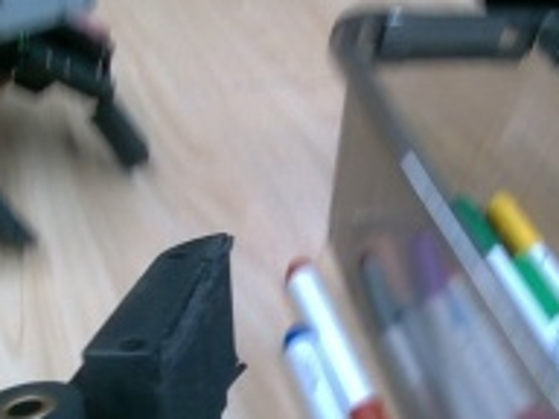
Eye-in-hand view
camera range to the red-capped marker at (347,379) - 291 millimetres
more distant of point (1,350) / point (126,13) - Point (126,13)
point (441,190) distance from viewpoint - 219 millimetres
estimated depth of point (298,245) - 366 millimetres
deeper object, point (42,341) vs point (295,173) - Point (295,173)
